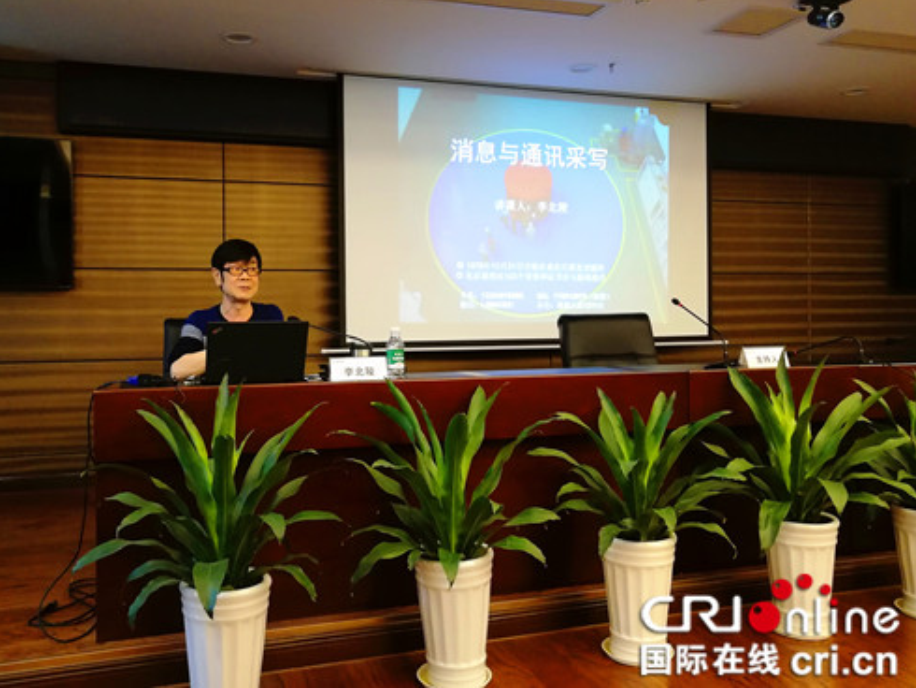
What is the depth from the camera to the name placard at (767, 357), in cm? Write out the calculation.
Edges: (738, 358), (788, 357)
Physical size across the line of sight ≈ 20.5 cm
Apparent size = √((788 − 738)² + (358 − 357)²) = 50 px
Focal length ≈ 800 px
Distance from the camera = focal length × physical size / apparent size = 800 × 20.5 / 50 = 328.0 cm
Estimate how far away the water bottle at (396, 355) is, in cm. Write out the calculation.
Edges: (394, 327), (396, 378)
Physical size across the line of sight ≈ 18.0 cm
Apparent size = √((396 − 394)² + (378 − 327)²) = 51 px
Distance from the camera = focal length × physical size / apparent size = 800 × 18.0 / 51 = 282.4 cm
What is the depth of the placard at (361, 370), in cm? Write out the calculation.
Edges: (328, 369), (387, 368)
Physical size across the line of sight ≈ 20.5 cm
Apparent size = √((387 − 328)² + (369 − 368)²) = 59 px
Distance from the camera = focal length × physical size / apparent size = 800 × 20.5 / 59 = 278.0 cm
